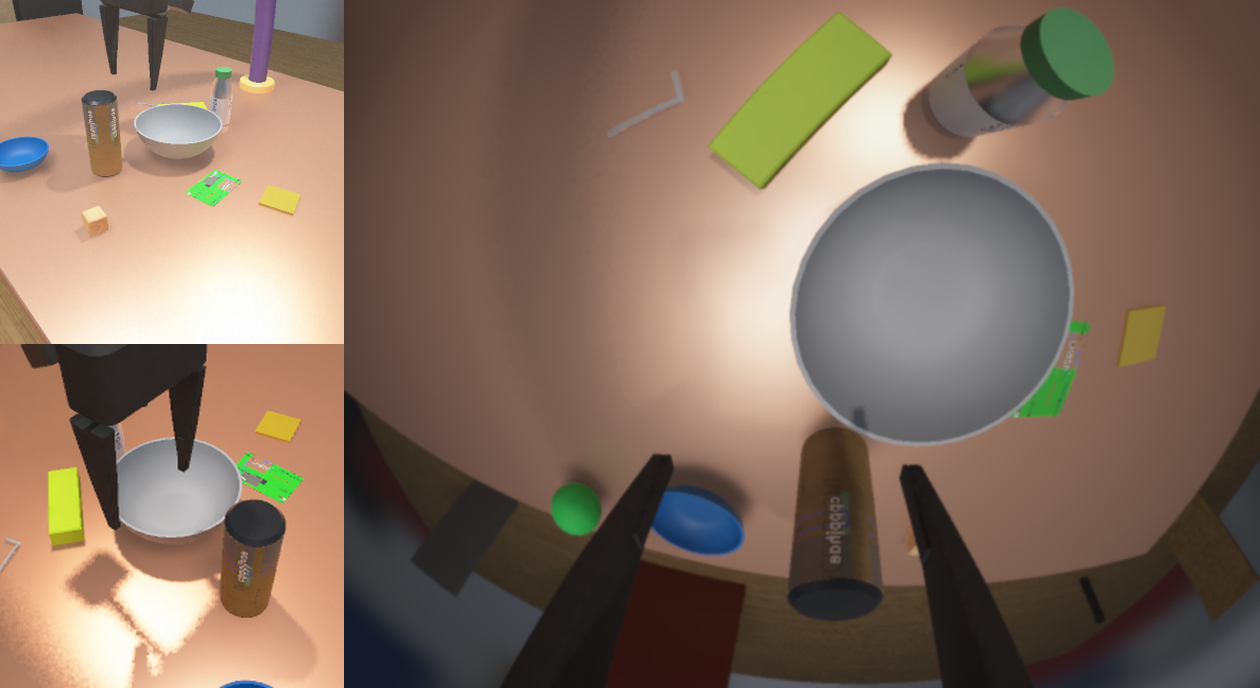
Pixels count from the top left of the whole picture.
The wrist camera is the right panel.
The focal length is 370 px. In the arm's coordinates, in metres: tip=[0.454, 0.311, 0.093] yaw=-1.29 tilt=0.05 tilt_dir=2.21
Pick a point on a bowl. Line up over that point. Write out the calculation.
Bowl: at (931, 303)
Where the gripper would land: (804, 338)
Gap right in the image ≈ 0.082 m
Gap up in the image ≈ 0.031 m
Image right, in the arm's axes = (cos(yaw), sin(yaw)) = (cos(-1.29), sin(-1.29)) = (0.277, -0.961)
Image up, in the arm's axes = (-sin(yaw), cos(yaw)) = (0.961, 0.277)
Move = gap right × image right + gap up × image up = 0.082 × (0.277, -0.961) + 0.031 × (0.961, 0.277) = (0.053, -0.070) m
Target = tip + move = (0.454, 0.311) + (0.053, -0.070) = (0.507, 0.241) m
Length of the move = √(0.053² + (-0.070)²) = 0.088 m
Already lined up (within 0.02 m)? 0.088 ≥ 0.02, so no
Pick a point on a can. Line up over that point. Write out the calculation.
Can: at (835, 531)
Where the gripper would land: (804, 338)
Gap right in the image ≈ 0.026 m
Gap up in the image ≈ -0.070 m
Image right, in the arm's axes = (cos(yaw), sin(yaw)) = (cos(-1.29), sin(-1.29)) = (0.277, -0.961)
Image up, in the arm's axes = (-sin(yaw), cos(yaw)) = (0.961, 0.277)
Move = gap right × image right + gap up × image up = 0.026 × (0.277, -0.961) + (-0.070) × (0.961, 0.277) = (-0.060, -0.044) m
Target = tip + move = (0.454, 0.311) + (-0.060, -0.044) = (0.394, 0.267) m
Length of the move = √((-0.060)² + (-0.044)²) = 0.074 m
Already lined up (within 0.02 m)? 0.074 ≥ 0.02, so no
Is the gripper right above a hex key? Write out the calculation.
Hex key: at (655, 110)
Where the gripper would land: (804, 338)
Gap right in the image ≈ -0.095 m
Gap up in the image ≈ 0.149 m
Image right, in the arm's axes = (cos(yaw), sin(yaw)) = (cos(-1.29), sin(-1.29)) = (0.277, -0.961)
Image up, in the arm's axes = (-sin(yaw), cos(yaw)) = (0.961, 0.277)
Move = gap right × image right + gap up × image up = -0.095 × (0.277, -0.961) + 0.149 × (0.961, 0.277) = (0.117, 0.133) m
Target = tip + move = (0.454, 0.311) + (0.117, 0.133) = (0.571, 0.444) m
Length of the move = √(0.117² + 0.133²) = 0.177 m
Lined up (within 0.02 m)? 0.177 ≥ 0.02, so no
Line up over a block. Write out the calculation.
Block: at (799, 100)
Where the gripper would land: (804, 338)
Gap right in the image ≈ -0.005 m
Gap up in the image ≈ 0.145 m
Image right, in the arm's axes = (cos(yaw), sin(yaw)) = (cos(-1.29), sin(-1.29)) = (0.277, -0.961)
Image up, in the arm's axes = (-sin(yaw), cos(yaw)) = (0.961, 0.277)
Move = gap right × image right + gap up × image up = -0.005 × (0.277, -0.961) + 0.145 × (0.961, 0.277) = (0.138, 0.045) m
Target = tip + move = (0.454, 0.311) + (0.138, 0.045) = (0.592, 0.356) m
Length of the move = √(0.138² + 0.045²) = 0.145 m
Already lined up (within 0.02 m)? 0.145 ≥ 0.02, so no
